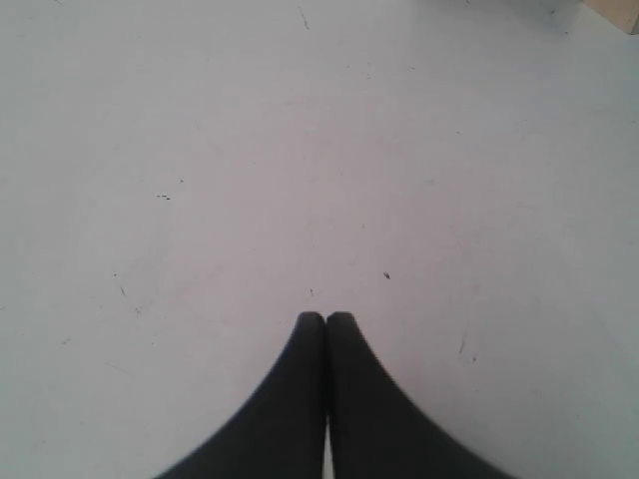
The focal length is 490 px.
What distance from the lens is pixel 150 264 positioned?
11.00 inches

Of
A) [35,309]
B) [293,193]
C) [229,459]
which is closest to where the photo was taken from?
[229,459]

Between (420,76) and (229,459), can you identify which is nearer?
(229,459)

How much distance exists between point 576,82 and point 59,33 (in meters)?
0.441

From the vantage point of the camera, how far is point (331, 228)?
0.291 meters

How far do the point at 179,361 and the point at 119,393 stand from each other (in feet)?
0.097

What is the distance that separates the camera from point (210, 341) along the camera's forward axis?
24.6cm

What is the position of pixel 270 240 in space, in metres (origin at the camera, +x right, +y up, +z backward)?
(-0.028, -0.014, -0.287)

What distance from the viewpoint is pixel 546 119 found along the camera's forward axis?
345mm

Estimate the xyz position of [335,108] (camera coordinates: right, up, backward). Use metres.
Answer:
(0.013, 0.082, -0.367)

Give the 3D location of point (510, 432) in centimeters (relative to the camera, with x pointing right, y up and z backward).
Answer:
(8.2, -9.2, -21.2)

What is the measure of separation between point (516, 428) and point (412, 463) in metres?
0.179

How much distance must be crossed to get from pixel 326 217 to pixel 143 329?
0.120 meters

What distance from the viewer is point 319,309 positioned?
0.836 ft

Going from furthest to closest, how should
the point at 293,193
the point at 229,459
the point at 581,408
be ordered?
the point at 293,193, the point at 581,408, the point at 229,459

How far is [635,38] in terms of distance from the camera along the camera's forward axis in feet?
1.282

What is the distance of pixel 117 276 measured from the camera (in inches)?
10.82

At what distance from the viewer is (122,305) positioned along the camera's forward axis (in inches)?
10.33

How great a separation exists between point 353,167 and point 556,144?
0.437 feet

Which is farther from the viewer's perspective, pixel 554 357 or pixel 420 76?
pixel 420 76

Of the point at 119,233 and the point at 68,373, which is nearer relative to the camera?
the point at 68,373

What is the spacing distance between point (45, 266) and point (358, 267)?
0.585 ft

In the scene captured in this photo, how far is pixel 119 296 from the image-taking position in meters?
0.266
